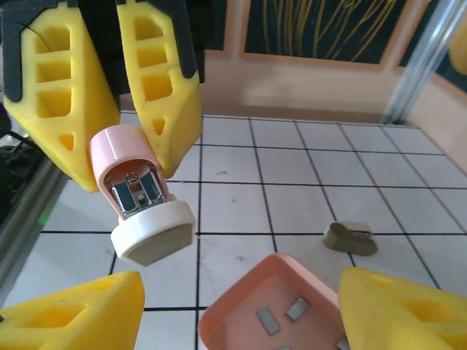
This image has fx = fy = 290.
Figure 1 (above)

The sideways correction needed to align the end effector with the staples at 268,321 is 3 centimetres right.
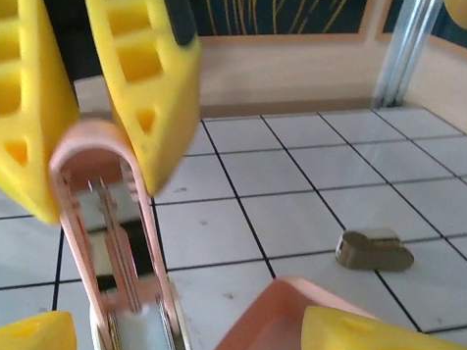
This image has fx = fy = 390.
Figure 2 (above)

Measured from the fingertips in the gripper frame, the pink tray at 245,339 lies 5 centimetres right, 16 centimetres down and 14 centimetres forward.
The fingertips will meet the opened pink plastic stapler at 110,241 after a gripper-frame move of 2 centimetres left, 1 centimetre up and 2 centimetres forward.
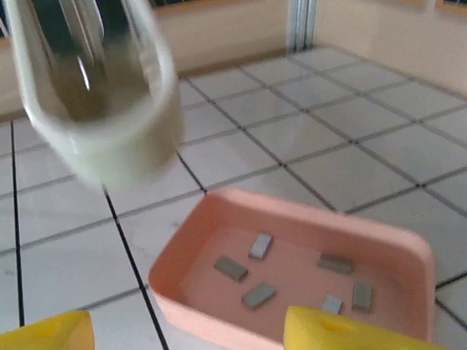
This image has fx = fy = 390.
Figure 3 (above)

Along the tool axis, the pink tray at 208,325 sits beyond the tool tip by 12 centimetres.
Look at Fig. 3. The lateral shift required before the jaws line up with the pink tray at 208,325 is 2 centimetres right.
